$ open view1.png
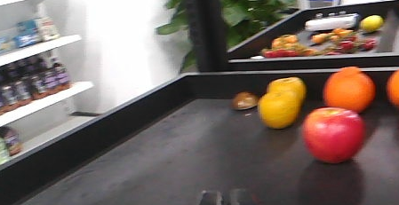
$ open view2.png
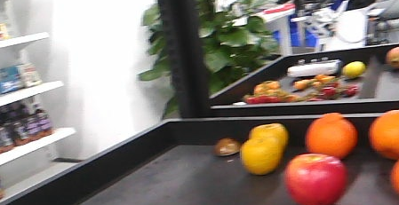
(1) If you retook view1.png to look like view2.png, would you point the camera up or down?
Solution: Up
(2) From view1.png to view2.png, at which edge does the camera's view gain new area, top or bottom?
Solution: Top
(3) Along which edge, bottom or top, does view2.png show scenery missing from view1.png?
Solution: Top
